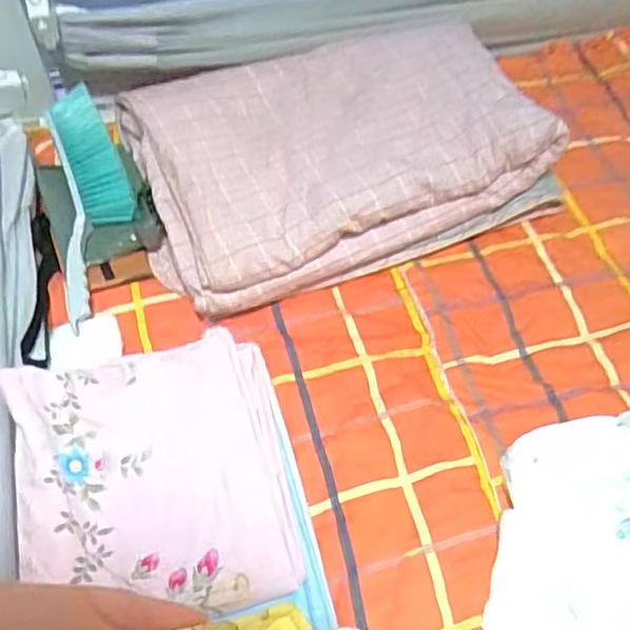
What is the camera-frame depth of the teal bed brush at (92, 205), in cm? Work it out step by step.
Edge pixels: (66, 92), (90, 316)
Actual span parallel to the image plane ≈ 28.5 cm
Span in the image = sqrt((90 - 66)^2 + (316 - 92)^2) = 225 px
Focal length ≈ 670 px
Depth = focal length * actual span / span in the image = 670 * 28.5 / 225 = 84.9 cm
